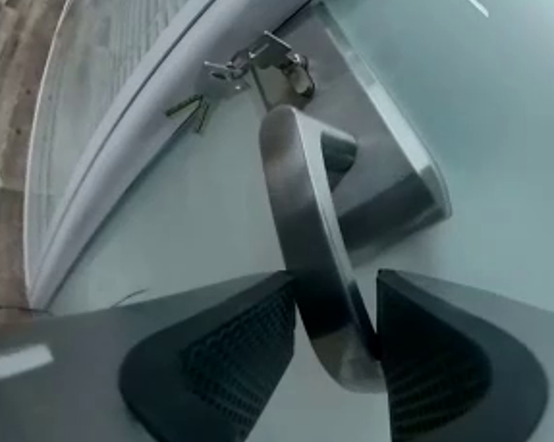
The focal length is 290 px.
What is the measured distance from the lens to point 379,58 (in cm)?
13.2

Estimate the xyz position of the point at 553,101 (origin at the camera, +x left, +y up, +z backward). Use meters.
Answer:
(-0.113, 0.043, -0.079)

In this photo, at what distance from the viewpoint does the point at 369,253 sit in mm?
144

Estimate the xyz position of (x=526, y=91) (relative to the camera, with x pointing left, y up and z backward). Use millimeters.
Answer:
(-105, 50, -86)

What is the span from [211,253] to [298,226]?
0.14m

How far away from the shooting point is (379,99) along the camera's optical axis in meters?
0.12

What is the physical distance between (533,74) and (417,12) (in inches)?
2.80

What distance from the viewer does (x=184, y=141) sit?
243 millimetres

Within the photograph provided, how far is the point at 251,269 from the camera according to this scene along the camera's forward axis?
0.20 metres

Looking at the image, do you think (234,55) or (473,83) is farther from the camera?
(234,55)

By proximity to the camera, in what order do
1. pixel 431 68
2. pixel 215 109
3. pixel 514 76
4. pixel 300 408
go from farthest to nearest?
pixel 215 109
pixel 300 408
pixel 431 68
pixel 514 76

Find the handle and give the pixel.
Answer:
[302, 230]

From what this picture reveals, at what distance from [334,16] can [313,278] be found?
154mm

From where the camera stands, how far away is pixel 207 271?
0.23 meters

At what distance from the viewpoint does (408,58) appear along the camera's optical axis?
0.398 feet

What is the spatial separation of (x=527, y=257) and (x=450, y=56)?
0.328ft

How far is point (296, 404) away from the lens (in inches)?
6.98

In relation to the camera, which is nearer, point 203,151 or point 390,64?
point 390,64
